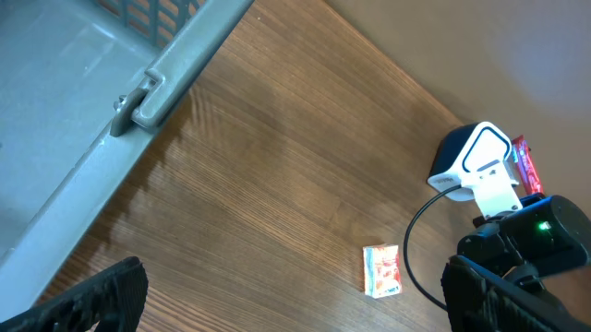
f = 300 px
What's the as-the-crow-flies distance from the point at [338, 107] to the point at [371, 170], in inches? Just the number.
4.6
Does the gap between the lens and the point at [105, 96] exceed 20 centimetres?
yes
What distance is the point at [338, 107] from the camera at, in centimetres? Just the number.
48.8
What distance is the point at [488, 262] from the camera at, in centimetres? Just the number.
34.4
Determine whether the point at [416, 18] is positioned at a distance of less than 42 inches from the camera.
yes
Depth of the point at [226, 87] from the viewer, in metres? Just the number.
0.422
